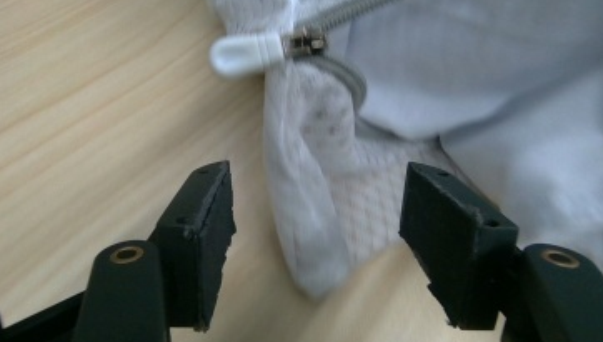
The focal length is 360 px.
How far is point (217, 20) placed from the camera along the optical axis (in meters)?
0.181

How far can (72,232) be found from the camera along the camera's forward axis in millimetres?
122

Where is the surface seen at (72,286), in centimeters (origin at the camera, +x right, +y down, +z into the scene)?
(-7.5, 3.7, 11.4)

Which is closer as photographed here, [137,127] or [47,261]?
[47,261]

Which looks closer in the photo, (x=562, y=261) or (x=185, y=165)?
(x=562, y=261)

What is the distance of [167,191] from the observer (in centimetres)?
13.4

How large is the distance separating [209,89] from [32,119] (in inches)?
2.81

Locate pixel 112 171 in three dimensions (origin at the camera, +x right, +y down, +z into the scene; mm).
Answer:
(-72, 0, 135)

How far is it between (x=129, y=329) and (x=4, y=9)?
0.631 ft

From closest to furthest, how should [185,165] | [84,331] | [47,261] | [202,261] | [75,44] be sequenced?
1. [84,331]
2. [202,261]
3. [47,261]
4. [185,165]
5. [75,44]

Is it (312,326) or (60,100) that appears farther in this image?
(60,100)

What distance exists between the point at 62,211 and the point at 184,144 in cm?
4.9

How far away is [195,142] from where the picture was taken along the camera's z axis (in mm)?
146

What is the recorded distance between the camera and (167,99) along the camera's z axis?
0.154 m

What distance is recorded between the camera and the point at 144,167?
13.7cm

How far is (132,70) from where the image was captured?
15.8 cm

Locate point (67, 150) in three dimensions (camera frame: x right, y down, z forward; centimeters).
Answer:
(-9.1, -0.8, 13.6)

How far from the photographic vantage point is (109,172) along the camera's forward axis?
0.134m

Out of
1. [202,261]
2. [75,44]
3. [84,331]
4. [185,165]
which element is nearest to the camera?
[84,331]

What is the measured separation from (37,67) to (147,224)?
0.092m

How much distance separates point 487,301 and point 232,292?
8.0cm

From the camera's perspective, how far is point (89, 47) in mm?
161

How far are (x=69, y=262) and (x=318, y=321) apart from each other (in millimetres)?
86
